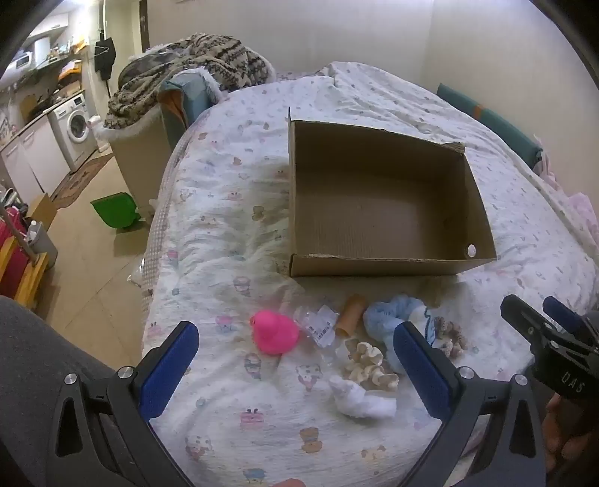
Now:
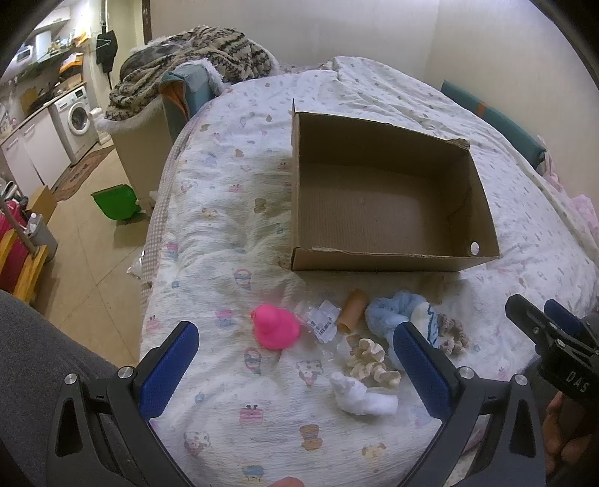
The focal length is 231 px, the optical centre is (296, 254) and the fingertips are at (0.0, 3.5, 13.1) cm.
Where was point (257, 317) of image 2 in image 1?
[256, 323]
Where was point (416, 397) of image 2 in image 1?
[415, 399]
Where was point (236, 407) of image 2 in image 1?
[237, 411]
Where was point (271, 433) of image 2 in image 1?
[271, 436]
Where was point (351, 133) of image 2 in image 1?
[347, 140]
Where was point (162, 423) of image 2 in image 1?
[164, 427]
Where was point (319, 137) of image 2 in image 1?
[315, 144]
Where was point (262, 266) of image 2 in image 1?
[261, 273]
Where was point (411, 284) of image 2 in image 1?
[409, 288]
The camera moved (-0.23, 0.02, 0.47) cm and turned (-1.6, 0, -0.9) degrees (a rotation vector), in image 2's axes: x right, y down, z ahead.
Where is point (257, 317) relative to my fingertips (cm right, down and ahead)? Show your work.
Match in image 1: (256, 323)
Lens distortion: small
Without the rotation = (256, 323) rotated by (1.6, 0, 0.9) degrees = (255, 315)
Disparity in x = 255 - 257 = -2 px, too small to triangulate
Estimated depth ~ 21.5 cm
Right of the camera ~ -3.7 cm
Down from the camera ~ 6.1 cm
From the fingertips = (right, down, depth) - fingertips = (-3.7, 6.1, 21.5) - (0.0, 3.5, 13.1) = (-3.7, 2.6, 8.4) cm
Would closing now pinch that exact spot? no
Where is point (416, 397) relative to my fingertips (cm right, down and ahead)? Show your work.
Match in image 1: (415, 399)
Lens distortion: too large to triangulate
Estimated depth ~ 18.7 cm
Right of the camera ~ 12.8 cm
Down from the camera ~ 15.2 cm
From the fingertips = (right, down, depth) - fingertips = (12.8, 15.2, 18.7) - (0.0, 3.5, 13.1) = (12.8, 11.7, 5.6) cm
Would closing now pinch that exact spot? no
